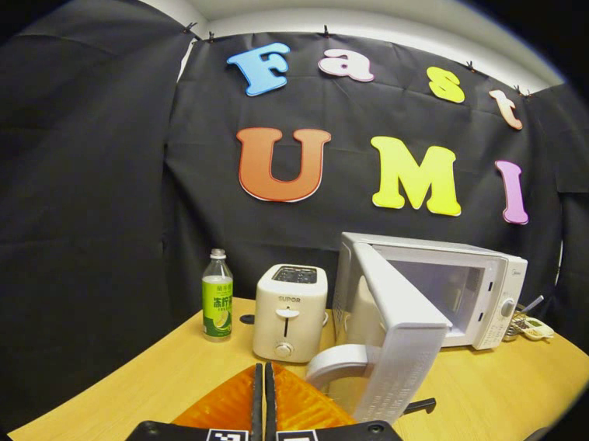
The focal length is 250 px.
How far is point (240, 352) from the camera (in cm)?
43.8
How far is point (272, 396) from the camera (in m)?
0.103
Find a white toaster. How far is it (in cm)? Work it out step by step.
Pixel: (292, 286)
Opposite edges: (255, 311), (325, 315)
Size in pixels = √((325 − 255)² + (315 − 311)²) = 70 px
Actual size ≈ 11.7 cm
Depth = focal length × actual size ÷ size in pixels = 250 × 11.7 ÷ 70 = 41.8 cm
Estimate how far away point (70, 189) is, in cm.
49.0
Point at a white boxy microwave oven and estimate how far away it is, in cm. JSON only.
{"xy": [451, 300], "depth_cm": 47.4}
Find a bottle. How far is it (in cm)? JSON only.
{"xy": [216, 279], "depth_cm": 44.9}
